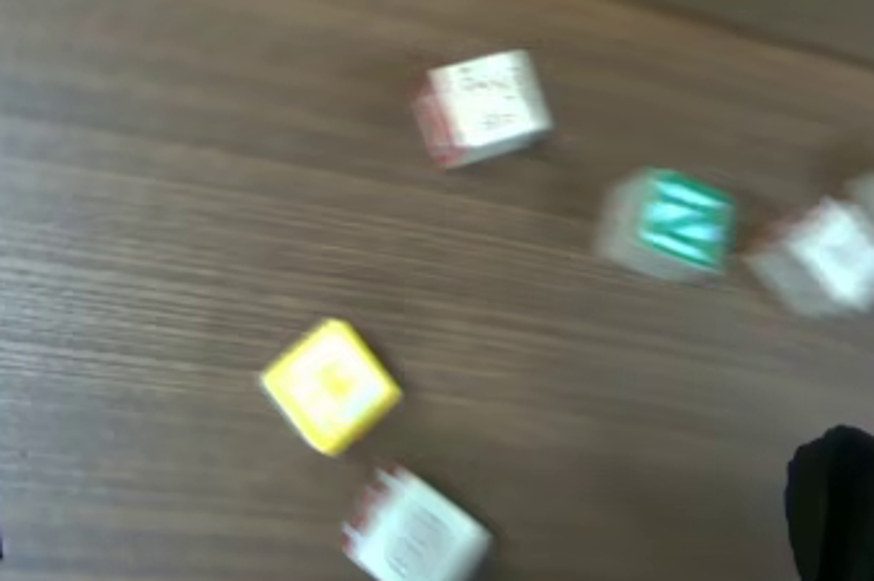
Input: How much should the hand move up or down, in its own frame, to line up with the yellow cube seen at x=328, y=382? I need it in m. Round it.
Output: Shift 0.10 m down.
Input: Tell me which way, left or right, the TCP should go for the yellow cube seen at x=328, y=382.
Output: The yellow cube seen at x=328, y=382? left.
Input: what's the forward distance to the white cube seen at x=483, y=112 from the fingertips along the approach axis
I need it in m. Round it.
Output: 0.20 m ahead.
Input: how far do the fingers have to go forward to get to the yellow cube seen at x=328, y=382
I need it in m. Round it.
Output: Something like 0.13 m.
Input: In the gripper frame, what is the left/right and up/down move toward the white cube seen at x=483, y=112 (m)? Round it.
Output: It's 0.03 m to the right and 0.04 m down in the gripper's frame.
